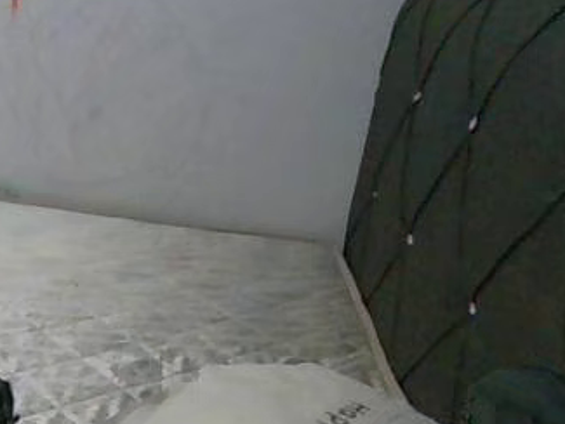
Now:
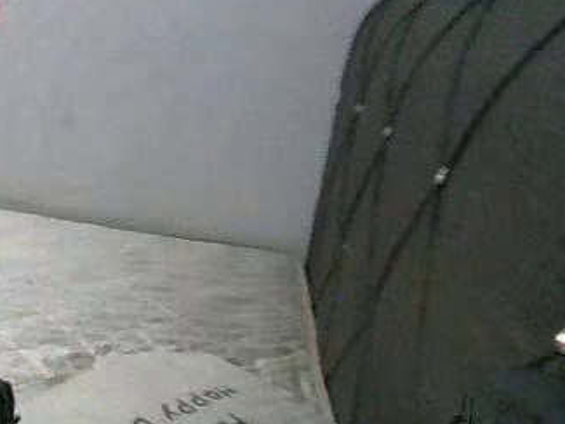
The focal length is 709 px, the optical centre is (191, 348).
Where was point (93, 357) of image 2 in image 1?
[160, 363]
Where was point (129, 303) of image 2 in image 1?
[182, 303]
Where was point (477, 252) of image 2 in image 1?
out of view
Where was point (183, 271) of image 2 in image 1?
[226, 267]
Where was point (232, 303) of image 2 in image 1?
[283, 299]
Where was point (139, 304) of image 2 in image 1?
[193, 304]
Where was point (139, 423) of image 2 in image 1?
out of view
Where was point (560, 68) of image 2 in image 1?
out of view
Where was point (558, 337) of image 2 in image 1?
out of view
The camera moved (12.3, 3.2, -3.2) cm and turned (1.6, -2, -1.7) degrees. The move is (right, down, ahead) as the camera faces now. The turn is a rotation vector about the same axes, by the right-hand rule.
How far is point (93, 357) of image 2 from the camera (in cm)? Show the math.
In image 1: (160, 363)
Lens distortion: small
With the camera's turn undone = (160, 363) rotated by (-1.6, 2, 1.7) degrees = (184, 382)
Parallax in x = 184 - 93 = 91 px
Pixels from centre = 184 - 191 = -7 px
Depth = (focal length * move right - pixels from centre * move ahead) / parallax = (709 * 12.3 - (-7) * (-3.2)) / 91 = (8720.7 - 22.4) / 91 = 8698.3 / 91 = 95.6 cm
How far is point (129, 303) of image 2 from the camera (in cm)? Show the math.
In image 1: (182, 303)
Lens distortion: small
With the camera's turn undone = (182, 303) rotated by (-1.6, 2, 1.7) degrees = (208, 323)
Parallax in x = 208 - 129 = 79 px
Pixels from centre = 208 - 191 = 17 px
Depth = (focal length * move right - pixels from centre * move ahead) / parallax = (709 * 12.3 - 17 * (-3.2)) / 79 = (8720.7 - (-54.4)) / 79 = 8775.1 / 79 = 111.1 cm
